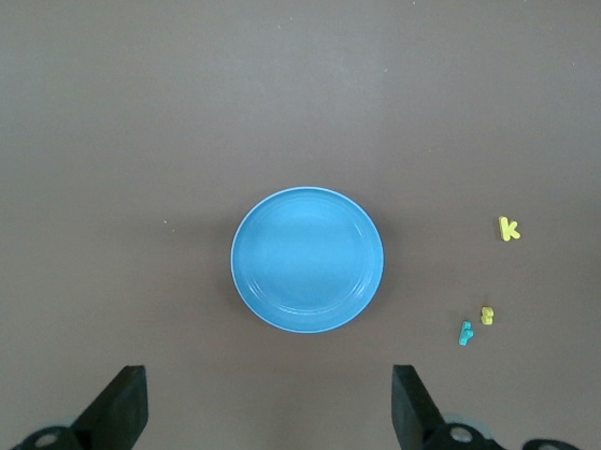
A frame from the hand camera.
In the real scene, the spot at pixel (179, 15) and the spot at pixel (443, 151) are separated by 15 in, point to point.
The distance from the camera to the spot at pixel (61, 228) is 22 in.
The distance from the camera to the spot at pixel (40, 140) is 21 in.
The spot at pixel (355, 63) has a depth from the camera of 20 in.
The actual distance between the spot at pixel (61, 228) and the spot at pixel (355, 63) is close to 17 in.
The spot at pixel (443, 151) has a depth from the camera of 21 in.
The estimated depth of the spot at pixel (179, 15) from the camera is 20 in.
